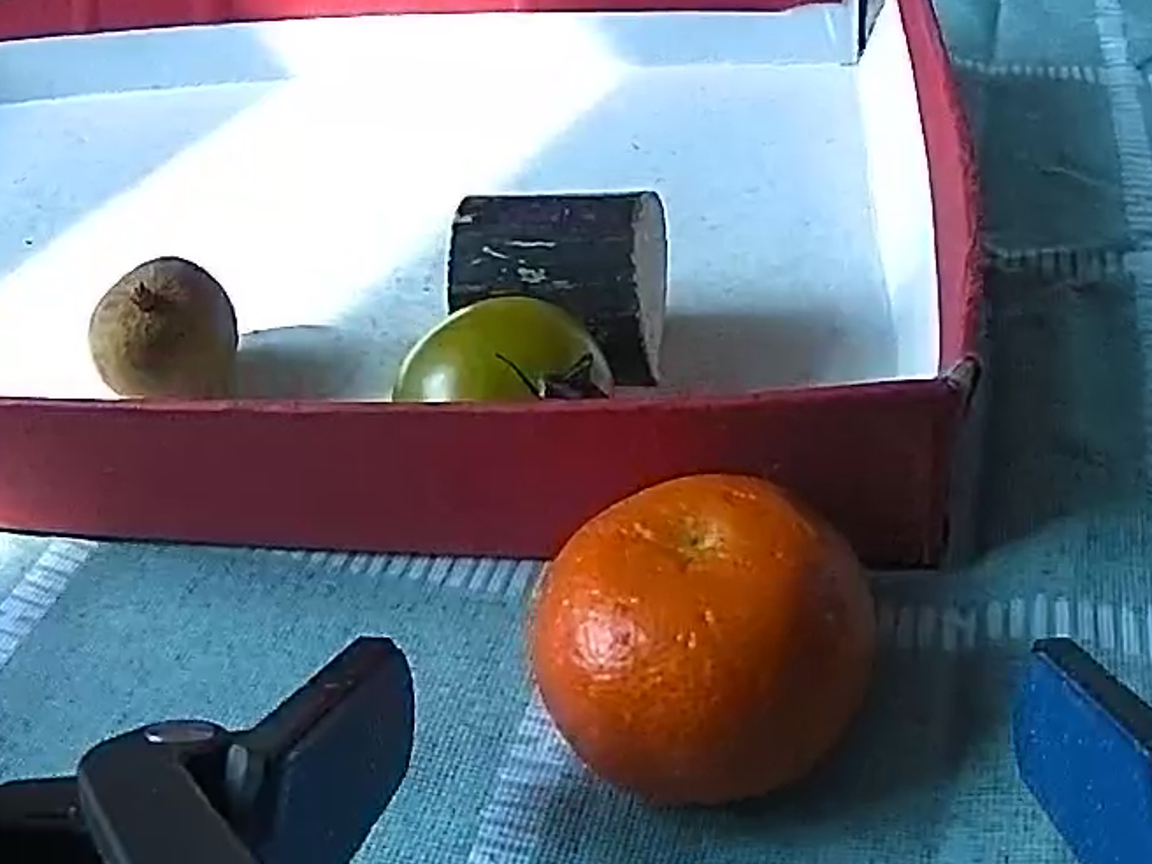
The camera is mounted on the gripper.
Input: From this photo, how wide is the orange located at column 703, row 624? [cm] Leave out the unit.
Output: 4.3
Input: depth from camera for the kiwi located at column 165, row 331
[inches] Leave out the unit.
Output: 8.8
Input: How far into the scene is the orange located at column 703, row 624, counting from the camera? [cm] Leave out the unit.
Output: 15.4
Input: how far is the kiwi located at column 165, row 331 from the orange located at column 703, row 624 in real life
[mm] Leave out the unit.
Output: 124
